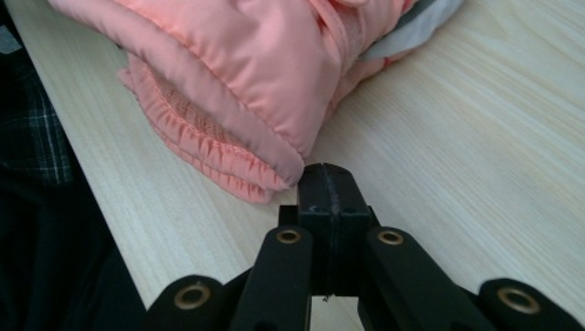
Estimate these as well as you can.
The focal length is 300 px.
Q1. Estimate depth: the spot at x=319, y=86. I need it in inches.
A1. approx. 3.7 inches

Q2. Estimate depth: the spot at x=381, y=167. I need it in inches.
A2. approx. 5.9 inches

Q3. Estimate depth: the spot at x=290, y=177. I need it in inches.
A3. approx. 3.7 inches

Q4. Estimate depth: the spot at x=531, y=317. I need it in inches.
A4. approx. 1.9 inches

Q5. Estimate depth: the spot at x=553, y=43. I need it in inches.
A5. approx. 6.5 inches

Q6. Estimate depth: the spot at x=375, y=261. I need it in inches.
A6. approx. 2.5 inches

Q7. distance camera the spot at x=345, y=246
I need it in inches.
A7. approx. 3.0 inches

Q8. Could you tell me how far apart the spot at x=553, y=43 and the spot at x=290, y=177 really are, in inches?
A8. approx. 6.9 inches

